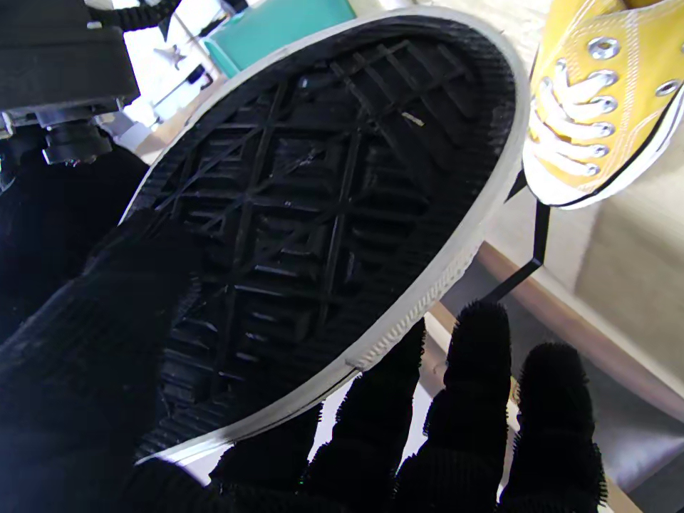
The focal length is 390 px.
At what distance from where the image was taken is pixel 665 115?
0.652ft

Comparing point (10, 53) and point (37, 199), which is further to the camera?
point (37, 199)

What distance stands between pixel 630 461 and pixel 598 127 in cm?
40.1

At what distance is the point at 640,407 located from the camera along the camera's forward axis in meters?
0.438

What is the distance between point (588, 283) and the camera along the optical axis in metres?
0.432

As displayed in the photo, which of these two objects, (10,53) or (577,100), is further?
(577,100)

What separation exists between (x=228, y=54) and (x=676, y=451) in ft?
2.048

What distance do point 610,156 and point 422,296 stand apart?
0.623 feet

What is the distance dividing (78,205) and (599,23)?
0.716 ft

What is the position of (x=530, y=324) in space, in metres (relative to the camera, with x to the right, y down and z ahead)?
(0.255, 0.093, 0.533)

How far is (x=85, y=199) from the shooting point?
0.154m

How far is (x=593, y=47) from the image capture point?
168mm

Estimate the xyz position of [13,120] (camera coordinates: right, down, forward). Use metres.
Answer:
(-0.088, -0.036, 0.101)

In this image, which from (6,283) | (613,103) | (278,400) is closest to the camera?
(278,400)

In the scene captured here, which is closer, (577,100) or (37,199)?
(37,199)

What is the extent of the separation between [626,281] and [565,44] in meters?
0.276

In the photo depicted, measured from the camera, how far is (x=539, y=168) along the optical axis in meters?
0.268

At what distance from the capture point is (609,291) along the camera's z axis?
1.325 ft

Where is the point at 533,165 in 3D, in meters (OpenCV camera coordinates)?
(0.131, -0.062, 0.274)

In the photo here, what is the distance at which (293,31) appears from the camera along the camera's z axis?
438 millimetres

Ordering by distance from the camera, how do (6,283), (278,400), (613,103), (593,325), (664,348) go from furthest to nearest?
(593,325) > (664,348) > (613,103) > (6,283) > (278,400)

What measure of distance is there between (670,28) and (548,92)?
5.9 cm

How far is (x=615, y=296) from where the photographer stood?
0.402 metres
